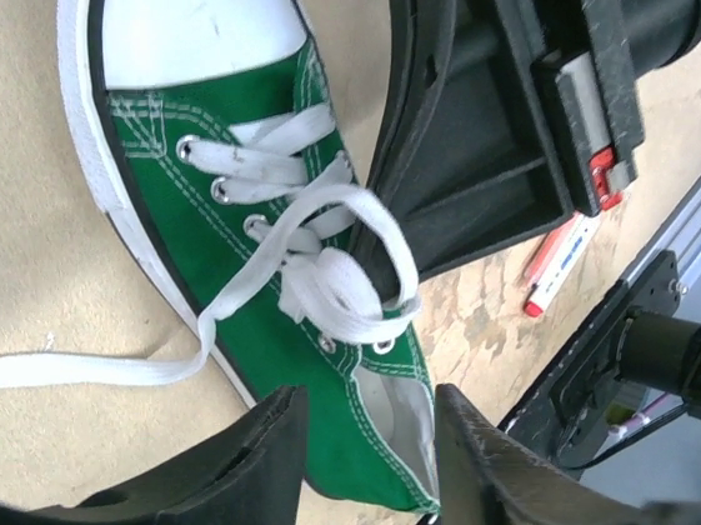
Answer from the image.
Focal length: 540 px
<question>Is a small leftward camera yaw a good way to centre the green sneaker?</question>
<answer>yes</answer>
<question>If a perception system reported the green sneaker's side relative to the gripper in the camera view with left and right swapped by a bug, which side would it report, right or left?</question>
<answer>right</answer>
